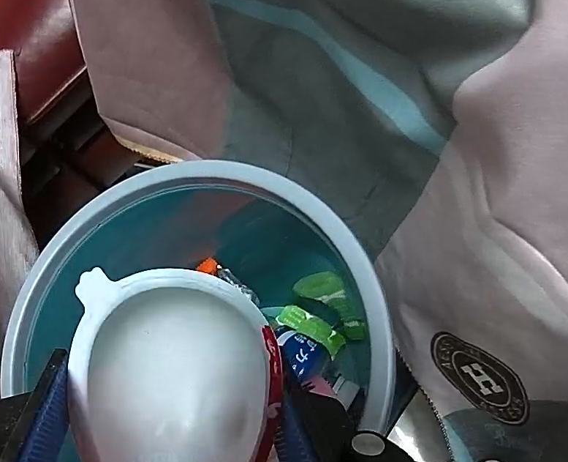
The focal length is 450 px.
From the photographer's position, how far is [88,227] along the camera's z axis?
0.884 feet

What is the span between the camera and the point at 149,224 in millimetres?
295

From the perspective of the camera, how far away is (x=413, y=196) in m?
0.222

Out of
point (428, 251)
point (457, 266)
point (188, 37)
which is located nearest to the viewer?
point (457, 266)

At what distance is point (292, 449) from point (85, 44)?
0.342 meters

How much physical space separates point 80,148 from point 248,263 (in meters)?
0.371

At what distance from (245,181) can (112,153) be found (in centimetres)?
46.3

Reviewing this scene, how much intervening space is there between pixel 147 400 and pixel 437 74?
0.470 feet

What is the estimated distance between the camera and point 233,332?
0.340ft

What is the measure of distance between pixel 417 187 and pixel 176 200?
149 mm

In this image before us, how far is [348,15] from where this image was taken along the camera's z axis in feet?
0.551

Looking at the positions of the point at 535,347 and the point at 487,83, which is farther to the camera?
the point at 535,347

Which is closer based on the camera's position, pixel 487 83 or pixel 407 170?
pixel 487 83

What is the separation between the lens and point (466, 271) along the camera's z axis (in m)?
0.187

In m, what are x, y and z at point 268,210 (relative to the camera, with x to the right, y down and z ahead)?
(-0.009, -0.012, 0.265)

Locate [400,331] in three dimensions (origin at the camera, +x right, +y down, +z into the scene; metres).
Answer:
(0.085, 0.068, 0.305)

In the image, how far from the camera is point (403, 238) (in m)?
0.253

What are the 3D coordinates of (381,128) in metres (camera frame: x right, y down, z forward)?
(0.047, -0.047, 0.205)

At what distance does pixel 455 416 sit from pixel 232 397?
0.898 ft

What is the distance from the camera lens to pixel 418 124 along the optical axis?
17.9 cm

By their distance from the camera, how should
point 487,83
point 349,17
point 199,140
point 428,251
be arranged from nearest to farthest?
point 487,83 < point 349,17 < point 428,251 < point 199,140

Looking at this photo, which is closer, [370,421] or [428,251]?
[370,421]

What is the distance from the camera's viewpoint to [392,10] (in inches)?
5.64
